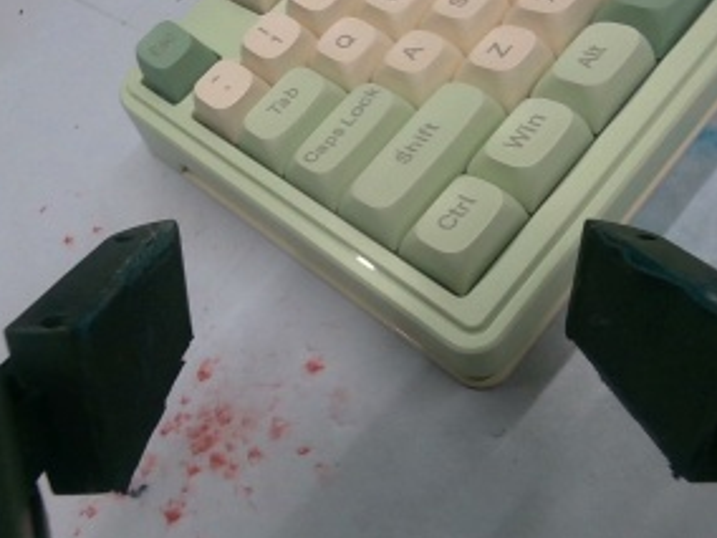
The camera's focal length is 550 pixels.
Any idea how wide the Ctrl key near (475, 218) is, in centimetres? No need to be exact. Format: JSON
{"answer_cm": 2}
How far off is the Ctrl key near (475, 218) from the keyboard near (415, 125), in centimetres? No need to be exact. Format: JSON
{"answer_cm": 3}
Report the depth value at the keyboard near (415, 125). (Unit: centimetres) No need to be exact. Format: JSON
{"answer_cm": 12}
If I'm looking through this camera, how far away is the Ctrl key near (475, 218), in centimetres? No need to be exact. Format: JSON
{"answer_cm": 11}
